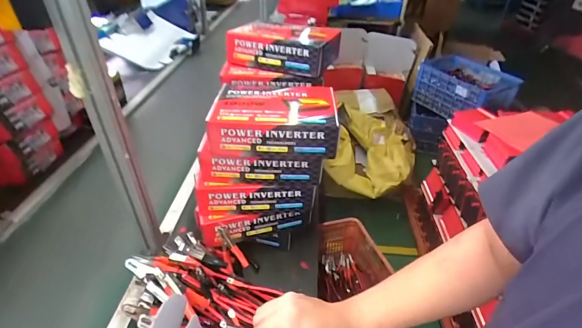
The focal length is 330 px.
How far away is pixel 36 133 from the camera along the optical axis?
109.3 cm

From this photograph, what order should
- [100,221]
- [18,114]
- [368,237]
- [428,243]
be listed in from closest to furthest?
[100,221] < [18,114] < [368,237] < [428,243]

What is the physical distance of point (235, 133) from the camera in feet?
2.183

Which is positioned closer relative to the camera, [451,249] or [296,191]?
[451,249]

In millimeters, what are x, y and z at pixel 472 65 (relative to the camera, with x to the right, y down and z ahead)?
(1384, -753, 2531)

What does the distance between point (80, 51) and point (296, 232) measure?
1.981ft

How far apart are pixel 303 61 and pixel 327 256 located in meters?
1.077

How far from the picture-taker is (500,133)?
1.370m

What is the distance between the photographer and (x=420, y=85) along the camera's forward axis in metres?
2.470

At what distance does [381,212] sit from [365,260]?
45.0 centimetres

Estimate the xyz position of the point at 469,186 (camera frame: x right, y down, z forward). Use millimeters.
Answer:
(700, 89, 1306)

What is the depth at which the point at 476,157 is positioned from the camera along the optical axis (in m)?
1.326

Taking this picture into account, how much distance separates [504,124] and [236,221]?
1223 millimetres

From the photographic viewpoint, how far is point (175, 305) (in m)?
0.438

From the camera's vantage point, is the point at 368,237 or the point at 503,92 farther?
the point at 503,92

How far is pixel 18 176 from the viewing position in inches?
42.26

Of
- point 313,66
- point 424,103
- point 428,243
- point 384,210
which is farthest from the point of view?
point 424,103

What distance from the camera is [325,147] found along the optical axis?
675mm

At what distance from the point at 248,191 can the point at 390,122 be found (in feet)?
6.287

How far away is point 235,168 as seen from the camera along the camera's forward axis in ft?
2.371

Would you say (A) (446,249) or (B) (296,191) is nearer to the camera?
(A) (446,249)

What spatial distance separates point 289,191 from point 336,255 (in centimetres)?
109.7

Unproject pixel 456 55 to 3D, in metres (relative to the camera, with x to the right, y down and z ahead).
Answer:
(1.182, -0.770, 2.367)
